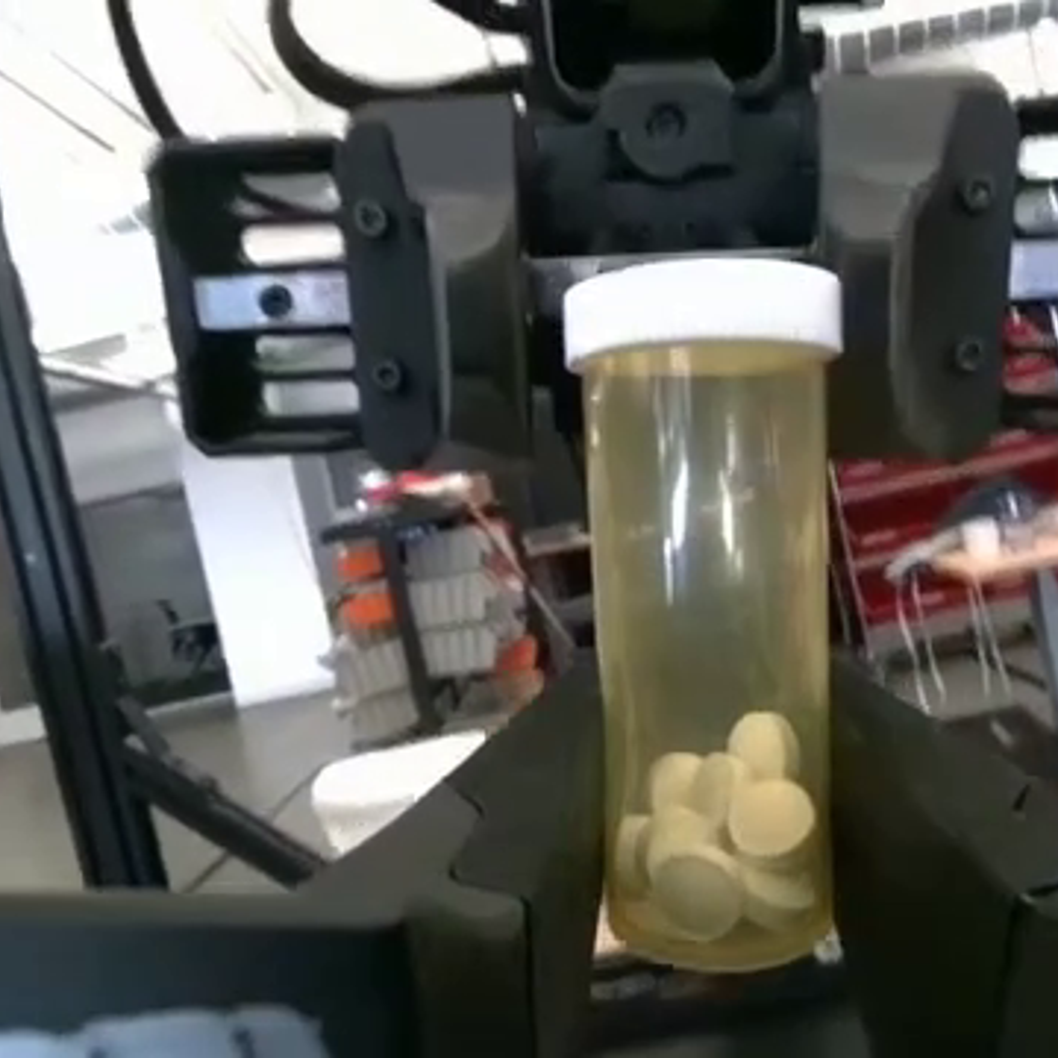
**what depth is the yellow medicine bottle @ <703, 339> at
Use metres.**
Roughly 0.088 metres from the viewpoint.

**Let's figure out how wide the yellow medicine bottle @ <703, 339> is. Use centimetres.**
Best guess: 2.3 centimetres.

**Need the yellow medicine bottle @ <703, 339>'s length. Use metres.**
0.067 metres.

